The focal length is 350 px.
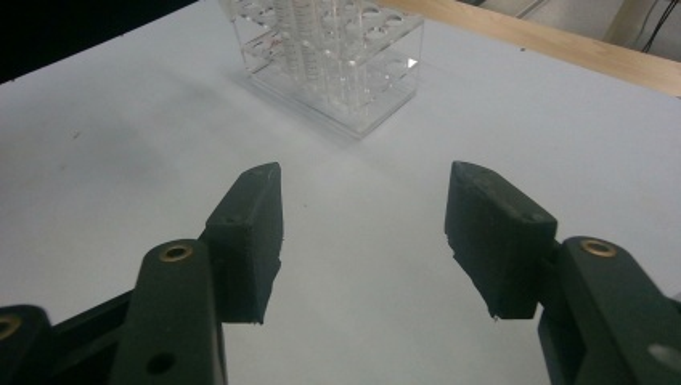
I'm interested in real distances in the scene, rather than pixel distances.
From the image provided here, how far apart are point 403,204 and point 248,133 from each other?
150 mm

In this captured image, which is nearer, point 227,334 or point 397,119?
point 227,334

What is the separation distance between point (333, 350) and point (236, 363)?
0.053m

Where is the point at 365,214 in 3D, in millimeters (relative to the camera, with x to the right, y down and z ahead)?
(18, 15, 245)

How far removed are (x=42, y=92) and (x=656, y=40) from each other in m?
1.631

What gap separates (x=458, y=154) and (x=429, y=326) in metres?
0.138

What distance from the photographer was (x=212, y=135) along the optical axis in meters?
0.306

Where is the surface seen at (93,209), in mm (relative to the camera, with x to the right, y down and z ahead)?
(-186, 13, 262)

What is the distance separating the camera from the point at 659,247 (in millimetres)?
214

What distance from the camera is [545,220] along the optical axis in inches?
2.90

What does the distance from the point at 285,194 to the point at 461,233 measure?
0.180 m

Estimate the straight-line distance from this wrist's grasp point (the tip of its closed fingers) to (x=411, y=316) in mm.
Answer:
112

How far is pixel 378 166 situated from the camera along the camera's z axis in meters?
0.272

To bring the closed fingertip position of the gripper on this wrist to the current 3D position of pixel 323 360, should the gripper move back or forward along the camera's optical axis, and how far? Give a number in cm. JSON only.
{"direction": "forward", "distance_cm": 7.5}

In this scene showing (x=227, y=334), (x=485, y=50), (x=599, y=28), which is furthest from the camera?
(x=599, y=28)

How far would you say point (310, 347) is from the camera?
192mm

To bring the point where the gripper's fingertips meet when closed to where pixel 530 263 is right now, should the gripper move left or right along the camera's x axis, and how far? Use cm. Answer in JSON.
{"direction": "right", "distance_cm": 3.3}

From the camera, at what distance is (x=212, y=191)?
266 millimetres

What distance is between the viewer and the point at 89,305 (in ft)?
0.704

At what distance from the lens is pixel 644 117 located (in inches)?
11.22

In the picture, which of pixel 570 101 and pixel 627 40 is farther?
pixel 627 40

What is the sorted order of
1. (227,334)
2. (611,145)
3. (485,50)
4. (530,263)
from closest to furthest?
(530,263), (227,334), (611,145), (485,50)

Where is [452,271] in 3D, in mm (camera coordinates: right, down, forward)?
(69, 49, 214)

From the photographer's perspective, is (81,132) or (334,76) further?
(81,132)

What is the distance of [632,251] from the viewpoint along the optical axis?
0.214 metres

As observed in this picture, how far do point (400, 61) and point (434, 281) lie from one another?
186 mm

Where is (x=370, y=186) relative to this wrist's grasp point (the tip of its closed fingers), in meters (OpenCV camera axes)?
(0.013, -0.010, 0.147)
